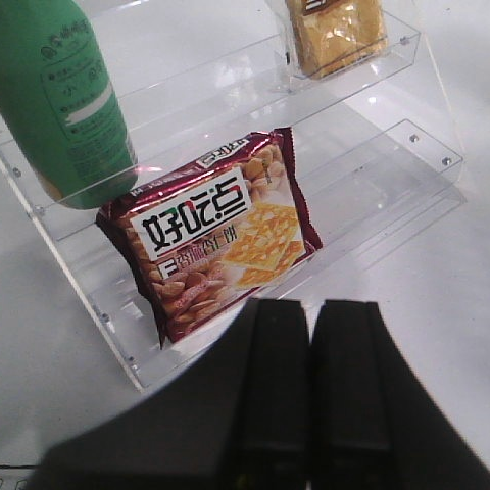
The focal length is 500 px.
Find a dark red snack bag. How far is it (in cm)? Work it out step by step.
Location: (206, 234)
Endpoints: (133, 276), (298, 187)
Size in the image = sqrt((298 - 133)^2 + (276 - 187)^2) = 187 px
True size: about 13.6 cm
Distance from the camera = focal length * true size / size in the image = 500 * 13.6 / 187 = 36.4 cm
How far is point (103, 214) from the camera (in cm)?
31.8
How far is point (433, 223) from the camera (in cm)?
47.4
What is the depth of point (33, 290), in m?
0.423
